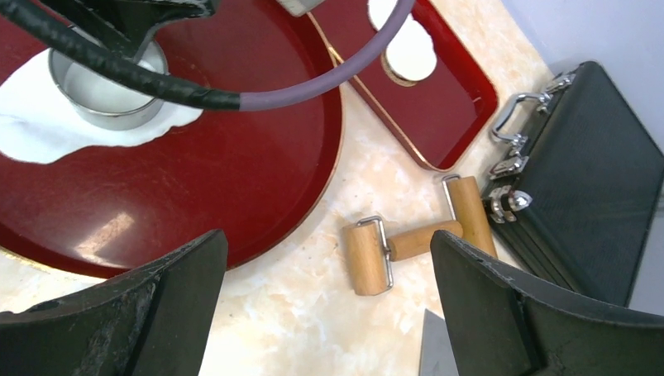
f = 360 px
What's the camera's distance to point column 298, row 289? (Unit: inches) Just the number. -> 12.1
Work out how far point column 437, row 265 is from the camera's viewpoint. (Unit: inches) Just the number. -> 5.6
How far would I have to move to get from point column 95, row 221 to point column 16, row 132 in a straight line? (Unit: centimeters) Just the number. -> 7.8
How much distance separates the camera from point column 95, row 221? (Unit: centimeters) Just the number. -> 25.4
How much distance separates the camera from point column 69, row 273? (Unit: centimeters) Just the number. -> 22.7
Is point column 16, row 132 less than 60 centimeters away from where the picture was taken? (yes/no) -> yes
